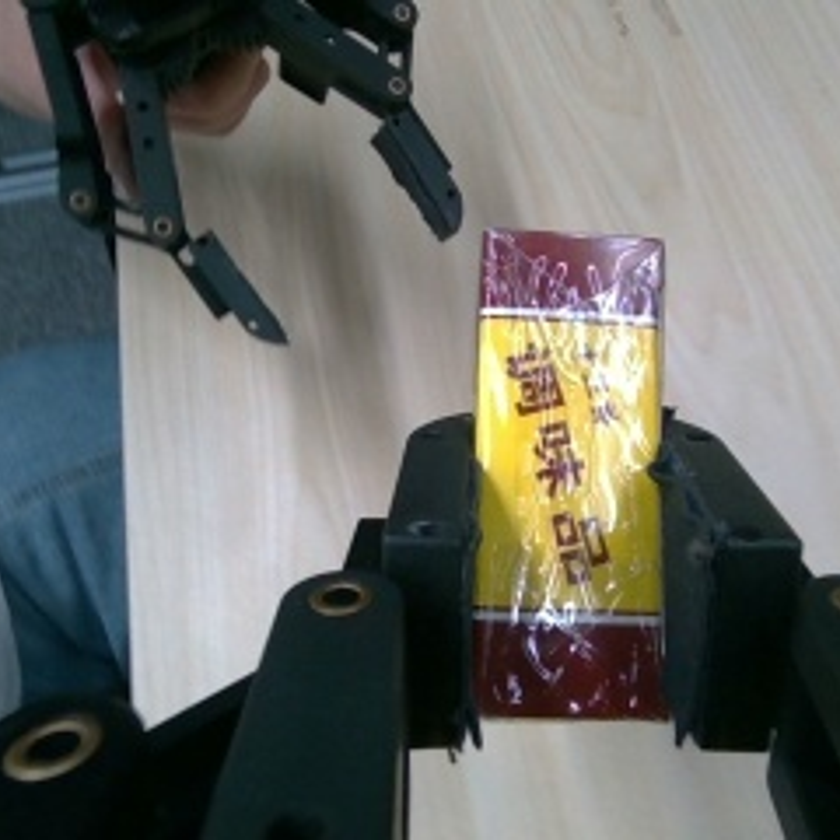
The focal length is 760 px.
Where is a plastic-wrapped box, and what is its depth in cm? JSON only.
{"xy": [568, 628], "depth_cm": 9.1}
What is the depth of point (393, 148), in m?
0.243
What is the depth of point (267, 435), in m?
0.303
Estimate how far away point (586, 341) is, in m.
0.103
